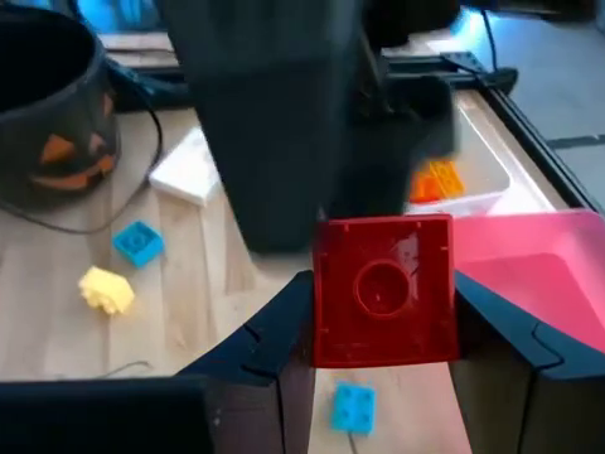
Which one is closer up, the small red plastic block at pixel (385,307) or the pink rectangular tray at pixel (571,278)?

The small red plastic block

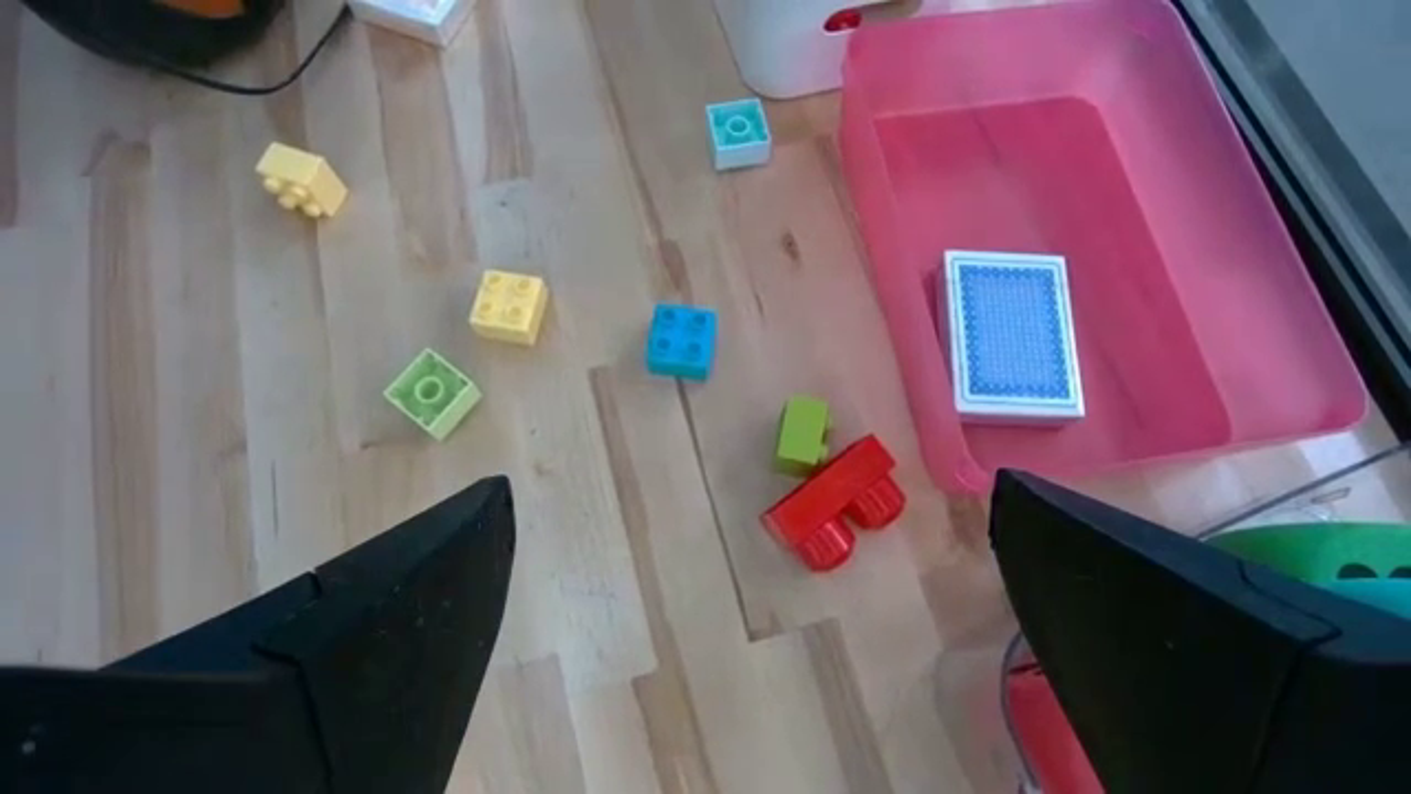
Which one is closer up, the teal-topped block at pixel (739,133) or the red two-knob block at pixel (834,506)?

The red two-knob block

